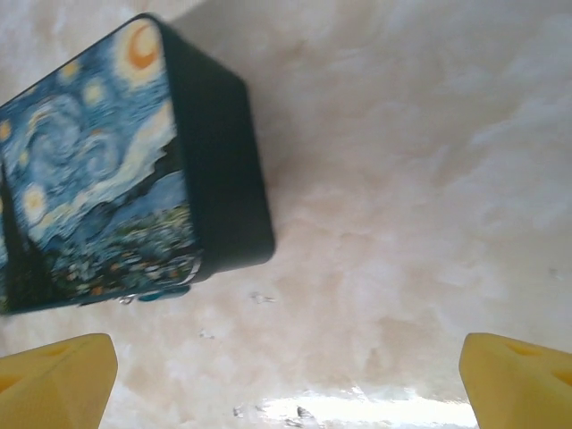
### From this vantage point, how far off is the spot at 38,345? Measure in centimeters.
The camera is 32.3 centimeters from the spot at 38,345.

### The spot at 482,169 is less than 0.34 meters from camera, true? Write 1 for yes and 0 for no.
1

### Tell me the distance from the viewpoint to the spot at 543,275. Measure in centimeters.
Somewhere near 15.6 centimeters.

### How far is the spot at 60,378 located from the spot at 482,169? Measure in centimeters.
Roughly 18.0 centimeters in a straight line.

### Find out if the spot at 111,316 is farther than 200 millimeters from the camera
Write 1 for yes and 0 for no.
1

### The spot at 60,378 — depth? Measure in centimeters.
Maybe 7.4 centimeters.

